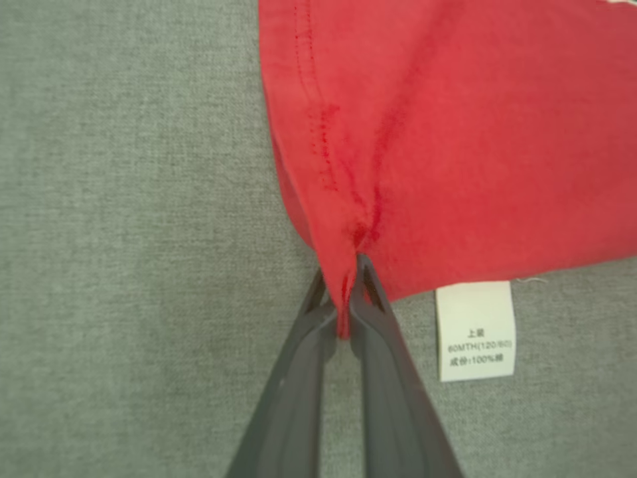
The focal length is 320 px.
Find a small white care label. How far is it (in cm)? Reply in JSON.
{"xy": [472, 304], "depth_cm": 10.1}
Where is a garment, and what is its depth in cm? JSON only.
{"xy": [516, 138], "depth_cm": 11.4}
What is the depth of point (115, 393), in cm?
8.6
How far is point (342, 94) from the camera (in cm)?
10.5
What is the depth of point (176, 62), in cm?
10.4
